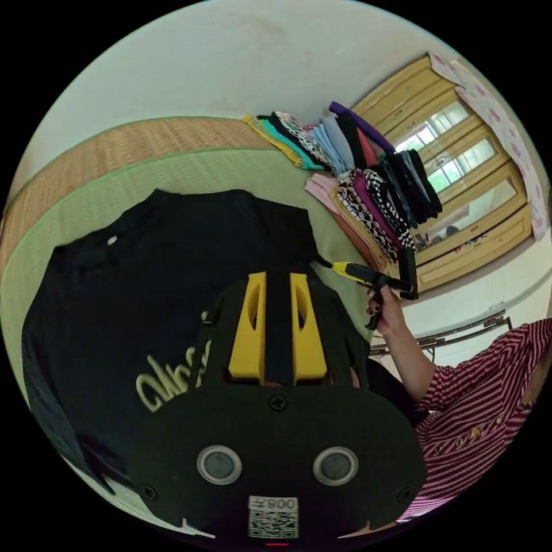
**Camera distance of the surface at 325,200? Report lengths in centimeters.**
53.4 cm.

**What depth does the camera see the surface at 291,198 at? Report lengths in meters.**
0.475 m.

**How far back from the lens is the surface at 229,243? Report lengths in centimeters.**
29.4 cm.

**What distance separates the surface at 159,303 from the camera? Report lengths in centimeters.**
19.3 cm.

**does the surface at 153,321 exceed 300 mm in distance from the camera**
No.

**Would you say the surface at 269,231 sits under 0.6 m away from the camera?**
Yes.

